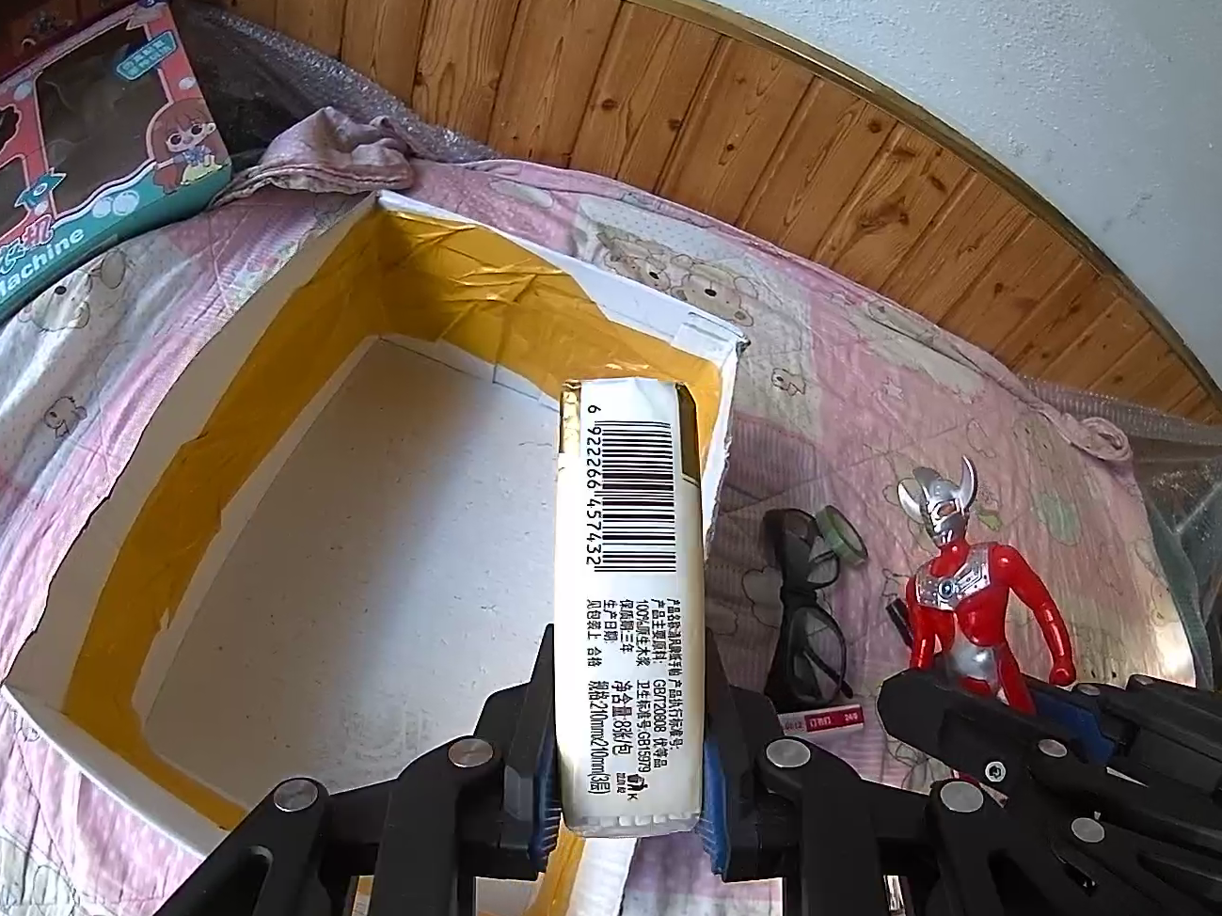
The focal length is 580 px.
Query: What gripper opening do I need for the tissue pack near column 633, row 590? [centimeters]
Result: 2 cm
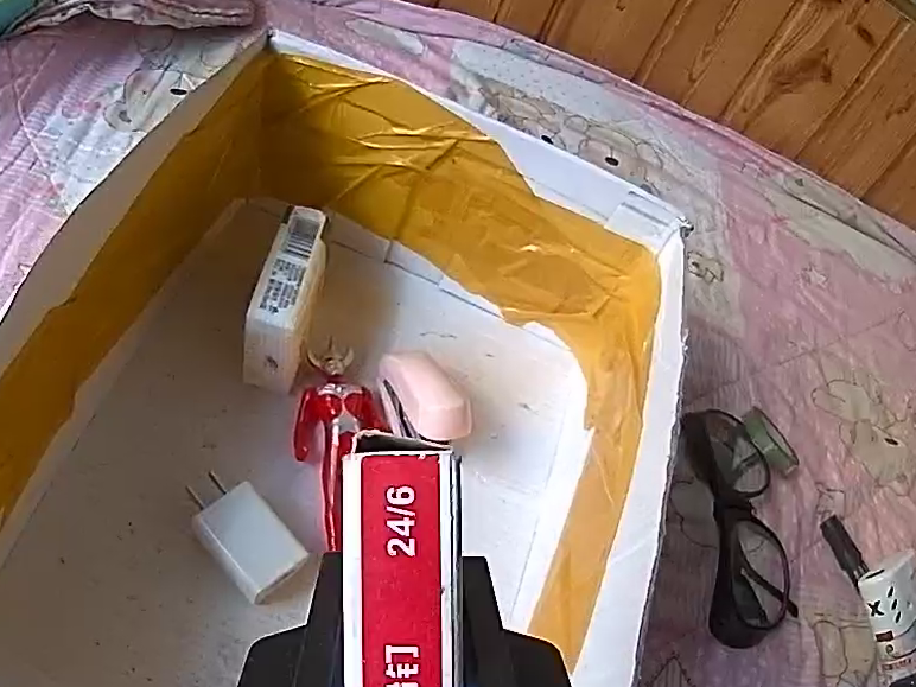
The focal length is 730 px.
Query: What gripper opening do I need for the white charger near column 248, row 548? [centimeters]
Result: 3 cm
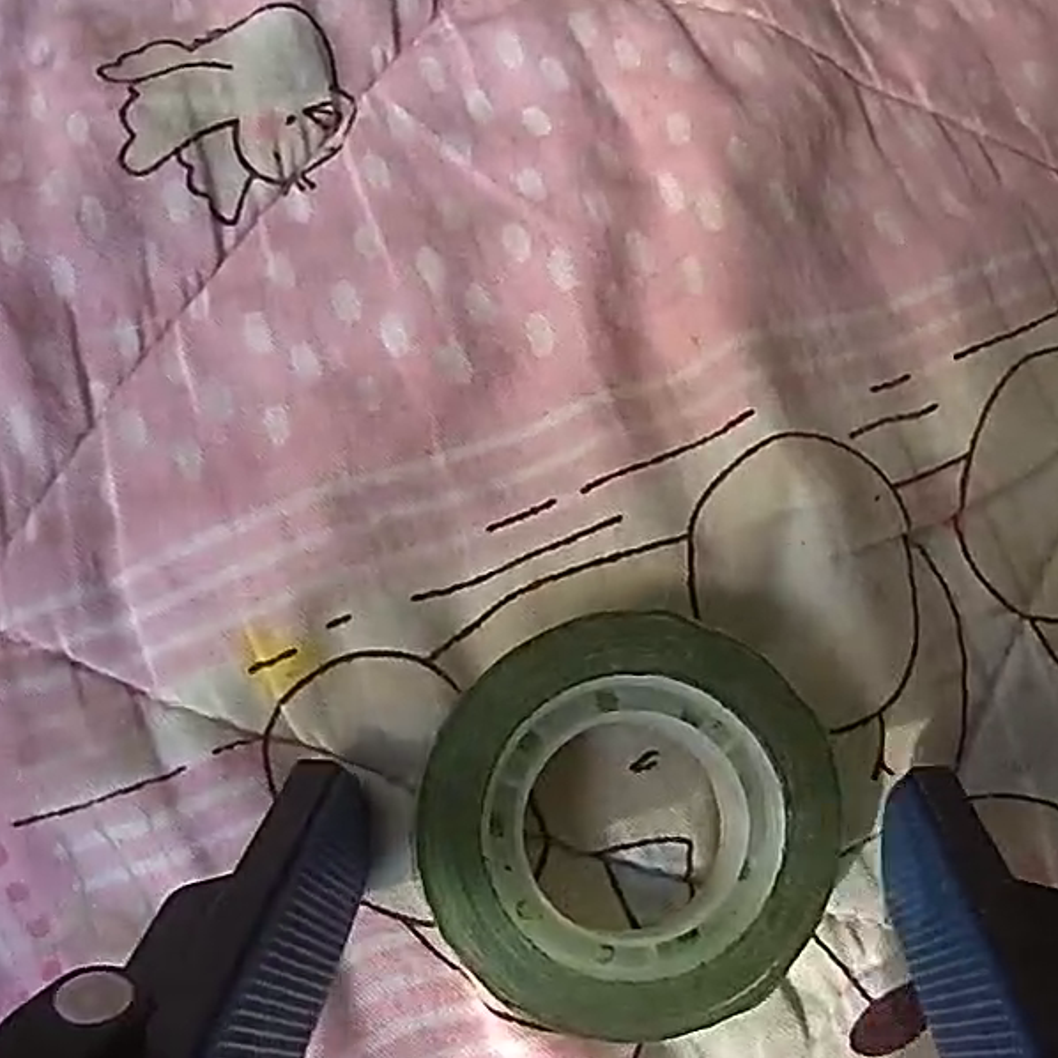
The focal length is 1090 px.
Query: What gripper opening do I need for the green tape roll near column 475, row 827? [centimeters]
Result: 5 cm
